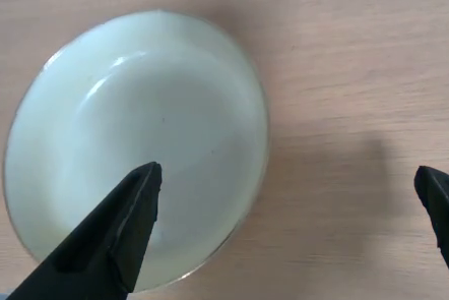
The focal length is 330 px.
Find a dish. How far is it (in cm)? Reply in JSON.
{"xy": [135, 132], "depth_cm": 19.3}
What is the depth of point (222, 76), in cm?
19.3
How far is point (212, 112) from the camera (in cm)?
18.7
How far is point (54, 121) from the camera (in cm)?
19.0
